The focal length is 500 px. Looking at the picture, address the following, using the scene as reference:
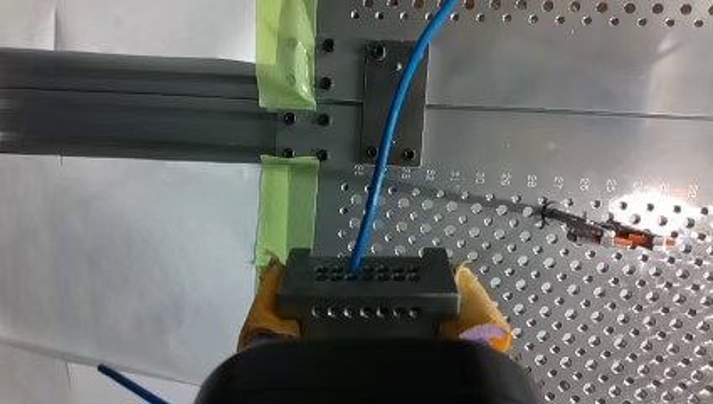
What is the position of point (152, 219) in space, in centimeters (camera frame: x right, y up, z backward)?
(-18.5, -0.3, -45.4)

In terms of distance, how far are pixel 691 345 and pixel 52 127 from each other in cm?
57.7

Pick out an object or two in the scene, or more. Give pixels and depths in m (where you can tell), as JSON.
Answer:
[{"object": "perforated metal counter", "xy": [520, 260], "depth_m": 0.416}, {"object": "dark screwed plate", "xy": [412, 93]}, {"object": "dark grey rectangular connector block", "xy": [367, 283], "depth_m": 0.122}, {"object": "thin blue cable", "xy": [387, 143]}]

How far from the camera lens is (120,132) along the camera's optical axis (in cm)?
45.7

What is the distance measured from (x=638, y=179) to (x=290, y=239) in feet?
0.932

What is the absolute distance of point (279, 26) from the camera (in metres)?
0.419

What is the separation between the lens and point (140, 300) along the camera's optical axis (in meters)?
0.465

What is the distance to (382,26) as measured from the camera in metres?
0.411

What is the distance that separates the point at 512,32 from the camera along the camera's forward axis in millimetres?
399

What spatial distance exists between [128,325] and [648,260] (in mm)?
451

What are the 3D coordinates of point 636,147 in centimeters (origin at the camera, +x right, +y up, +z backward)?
(21.5, 5.3, -39.4)

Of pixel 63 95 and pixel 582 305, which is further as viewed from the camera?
pixel 63 95

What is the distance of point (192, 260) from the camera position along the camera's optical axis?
17.77 inches

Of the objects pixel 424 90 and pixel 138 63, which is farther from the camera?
pixel 138 63

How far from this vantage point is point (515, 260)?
1.355 ft

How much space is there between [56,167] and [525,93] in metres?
0.414

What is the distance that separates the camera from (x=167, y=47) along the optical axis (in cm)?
43.4

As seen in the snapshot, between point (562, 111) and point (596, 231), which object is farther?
point (562, 111)
